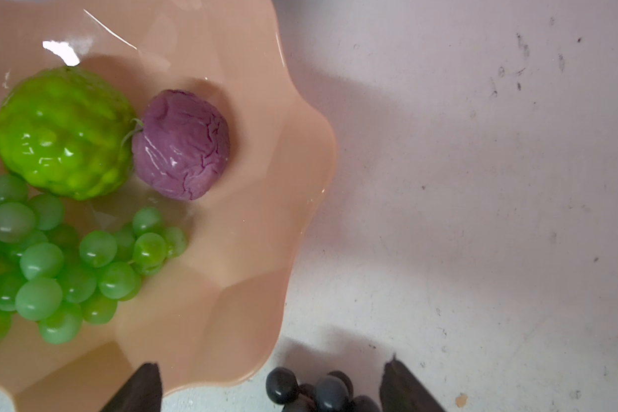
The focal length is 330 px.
<question>In this frame rotated by 180 degrees, is the purple ball at [182, 142] to the left or right of the bumpy lime-green ball at [62, 127]?</question>
<answer>Left</answer>
<question>Is the purple ball at [182, 142]'s pixel x-coordinate less than half the image width?</question>
<answer>Yes</answer>
